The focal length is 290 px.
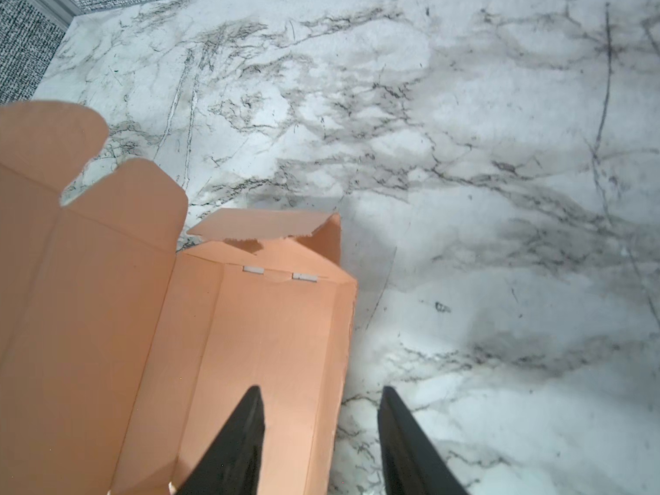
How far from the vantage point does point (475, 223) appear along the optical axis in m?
0.181

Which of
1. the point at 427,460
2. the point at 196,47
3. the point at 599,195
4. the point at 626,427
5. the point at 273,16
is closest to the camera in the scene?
the point at 427,460

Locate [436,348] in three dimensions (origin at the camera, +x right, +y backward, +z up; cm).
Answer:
(6.1, -17.0, -5.4)

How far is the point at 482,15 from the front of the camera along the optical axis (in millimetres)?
217

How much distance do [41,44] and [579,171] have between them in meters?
0.799

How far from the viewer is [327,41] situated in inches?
10.42

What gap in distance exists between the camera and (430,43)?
8.89 inches

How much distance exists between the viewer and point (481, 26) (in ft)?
0.703

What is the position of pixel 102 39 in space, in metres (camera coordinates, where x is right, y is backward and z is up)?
(-0.345, -0.426, 0.294)

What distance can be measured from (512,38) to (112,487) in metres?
0.387

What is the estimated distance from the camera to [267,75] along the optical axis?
280 millimetres

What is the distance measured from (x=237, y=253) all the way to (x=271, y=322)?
0.055m

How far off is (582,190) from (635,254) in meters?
0.038

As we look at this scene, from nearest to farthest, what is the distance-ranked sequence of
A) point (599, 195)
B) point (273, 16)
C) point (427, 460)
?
point (427, 460)
point (599, 195)
point (273, 16)

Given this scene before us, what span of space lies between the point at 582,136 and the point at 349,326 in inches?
6.81

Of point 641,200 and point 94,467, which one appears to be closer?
point 641,200

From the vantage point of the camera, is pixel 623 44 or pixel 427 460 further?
pixel 623 44

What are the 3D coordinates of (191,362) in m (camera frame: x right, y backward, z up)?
(-0.106, -0.221, -0.081)

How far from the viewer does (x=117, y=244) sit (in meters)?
0.178

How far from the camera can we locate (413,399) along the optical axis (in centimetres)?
16.8

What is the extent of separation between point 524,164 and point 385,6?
18.0 cm

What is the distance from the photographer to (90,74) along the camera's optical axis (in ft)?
1.348

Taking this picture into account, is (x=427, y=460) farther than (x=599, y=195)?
No
